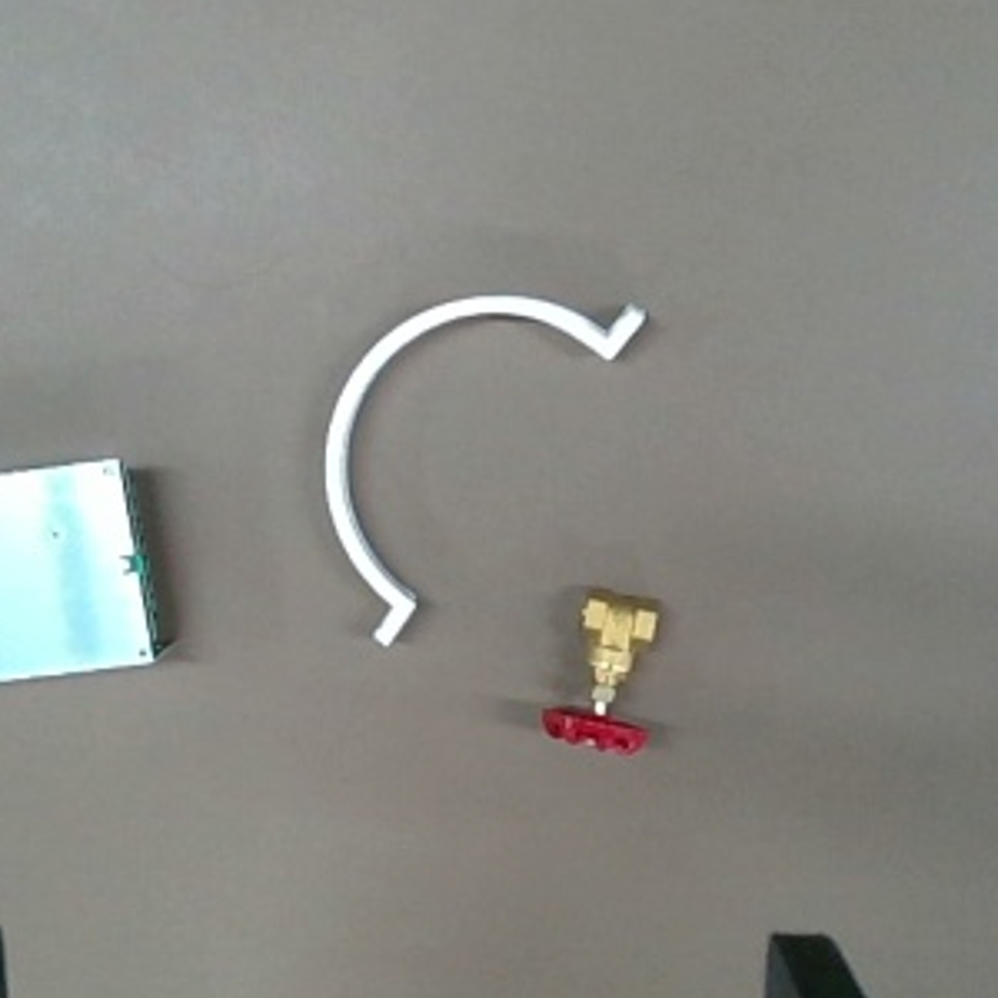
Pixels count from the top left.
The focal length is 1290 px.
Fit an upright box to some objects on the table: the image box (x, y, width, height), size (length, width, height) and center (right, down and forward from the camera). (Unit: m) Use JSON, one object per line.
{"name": "white curved plastic part", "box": [326, 296, 319, 349], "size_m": [0.194, 0.093, 0.023], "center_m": [-0.027, -0.037, 0.614]}
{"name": "brass valve", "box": [582, 589, 77, 126], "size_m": [0.050, 0.032, 0.027], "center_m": [0.056, 0.071, 0.626]}

